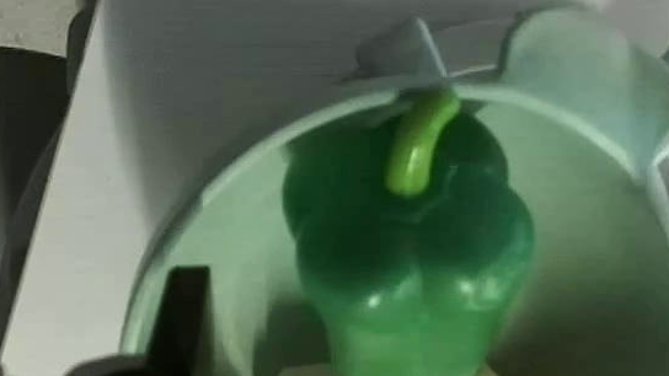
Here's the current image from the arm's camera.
1. Please report the distance between the lens and the green pepper located at (x=405, y=256). Use centimetres. Number only.
16.2
2. camera to the pale green pot located at (x=608, y=340) distance pls
Use centimetres. Number only.
19.0
3. Which is farther away in this picture, the surface at (x=552, y=344) or the surface at (x=74, y=156)?
surface at (x=74, y=156)
